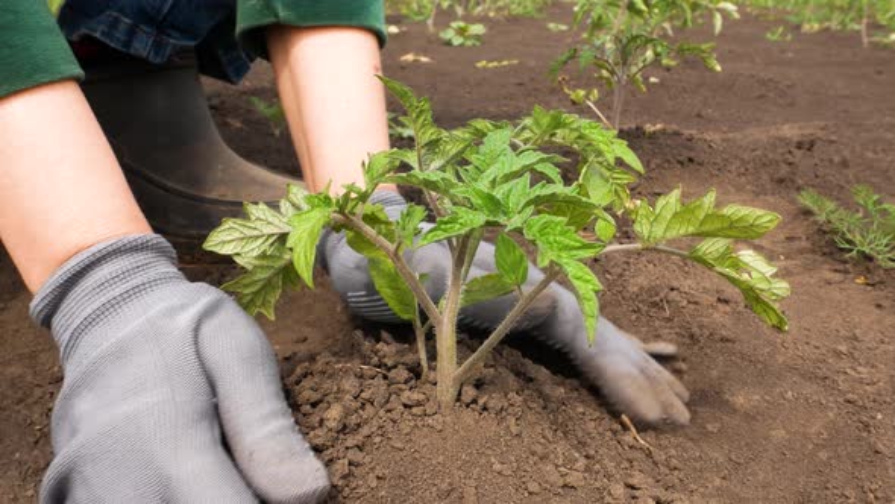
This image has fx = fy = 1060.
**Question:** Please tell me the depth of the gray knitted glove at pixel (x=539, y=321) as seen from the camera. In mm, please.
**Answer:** 550mm, roughly.

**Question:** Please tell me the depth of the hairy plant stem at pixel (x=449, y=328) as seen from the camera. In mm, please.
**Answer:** 466mm, roughly.

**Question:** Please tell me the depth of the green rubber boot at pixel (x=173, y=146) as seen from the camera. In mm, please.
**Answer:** 797mm, roughly.

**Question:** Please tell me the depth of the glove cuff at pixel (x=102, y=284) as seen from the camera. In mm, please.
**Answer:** 494mm, roughly.

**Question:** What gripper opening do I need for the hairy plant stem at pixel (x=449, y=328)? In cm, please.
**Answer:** Probably around 1cm.

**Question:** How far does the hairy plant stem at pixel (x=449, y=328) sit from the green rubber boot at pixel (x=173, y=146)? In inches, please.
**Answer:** ~16in

